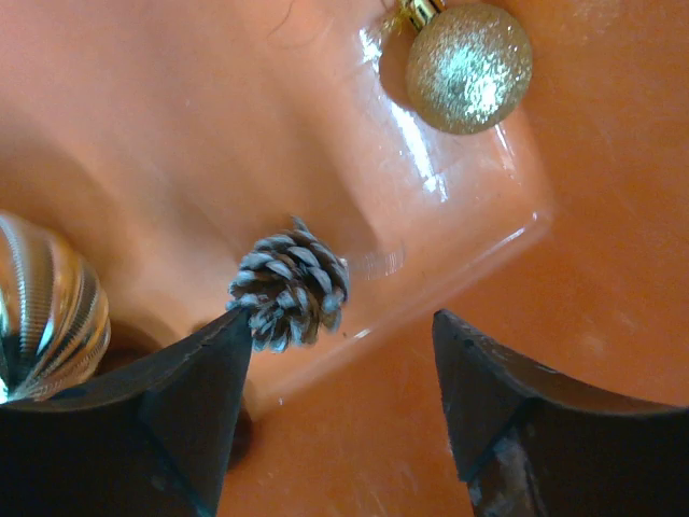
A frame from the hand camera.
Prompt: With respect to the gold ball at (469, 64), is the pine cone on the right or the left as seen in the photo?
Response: left

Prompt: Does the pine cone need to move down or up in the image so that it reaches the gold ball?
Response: up

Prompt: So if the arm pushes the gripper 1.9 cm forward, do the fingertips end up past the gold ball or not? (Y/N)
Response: N

